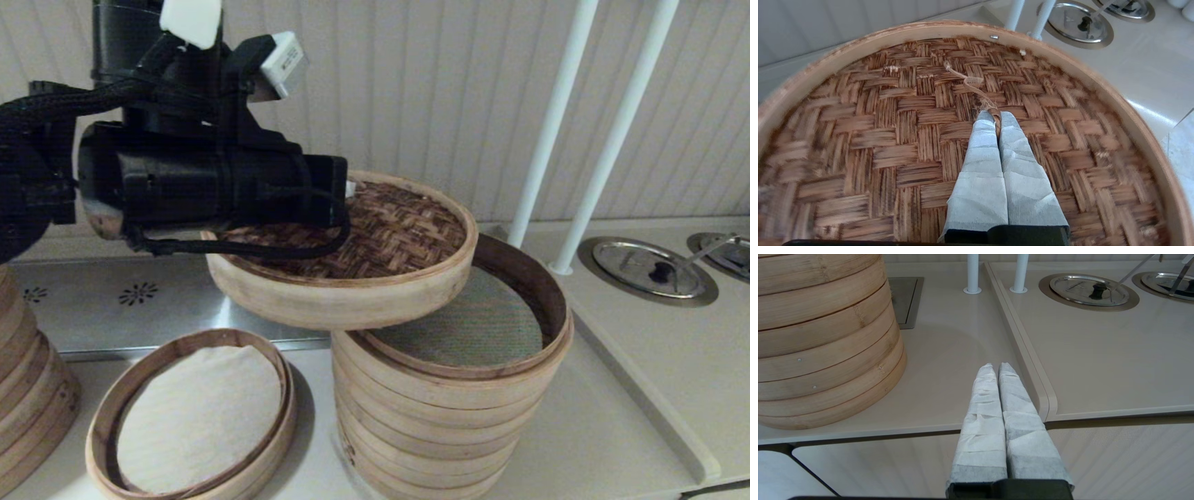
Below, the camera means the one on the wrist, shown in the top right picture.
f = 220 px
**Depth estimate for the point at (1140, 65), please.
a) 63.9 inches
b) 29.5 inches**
b

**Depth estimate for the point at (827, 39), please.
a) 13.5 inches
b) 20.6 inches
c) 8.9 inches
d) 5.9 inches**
b

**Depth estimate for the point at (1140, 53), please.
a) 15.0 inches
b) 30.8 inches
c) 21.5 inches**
b

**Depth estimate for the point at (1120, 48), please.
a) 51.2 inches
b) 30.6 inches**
b

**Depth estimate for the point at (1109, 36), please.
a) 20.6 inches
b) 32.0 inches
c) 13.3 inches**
b

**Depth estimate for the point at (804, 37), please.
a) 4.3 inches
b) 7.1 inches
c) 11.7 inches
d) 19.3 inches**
d

